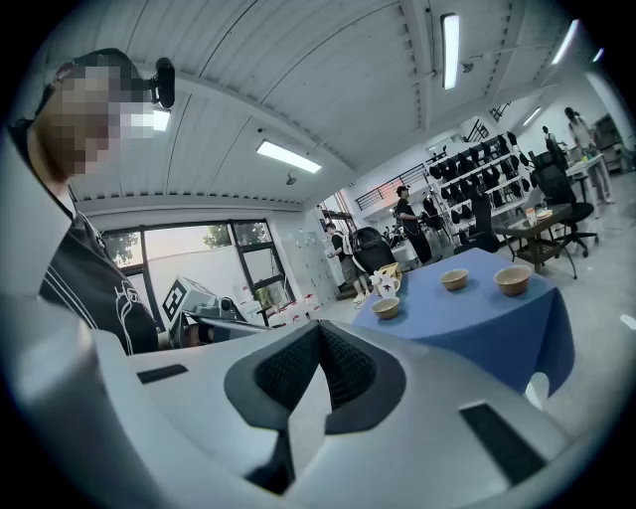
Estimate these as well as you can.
When you look at this photo, can you tell me which of the two, pixel x=448, y=325 or pixel x=394, y=139, is positioned farther away from the camera that took it?
Answer: pixel x=394, y=139
distance camera pixel x=314, y=127
Measure in m. Leave out the unit.
Answer: 1.92
What depth does the camera see pixel x=337, y=125 at in m? Leave out the unit.
Answer: 2.02
